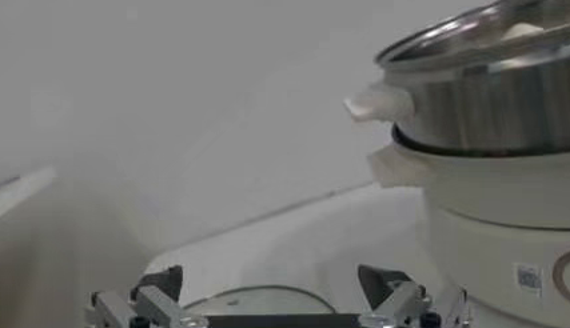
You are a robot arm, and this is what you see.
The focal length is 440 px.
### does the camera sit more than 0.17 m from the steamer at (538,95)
Yes

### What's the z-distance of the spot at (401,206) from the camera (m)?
0.607 m

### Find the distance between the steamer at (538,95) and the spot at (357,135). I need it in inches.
17.3 in

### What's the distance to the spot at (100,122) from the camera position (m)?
0.680 m

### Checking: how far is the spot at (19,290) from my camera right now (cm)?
74.7 cm

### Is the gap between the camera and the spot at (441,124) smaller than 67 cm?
Yes

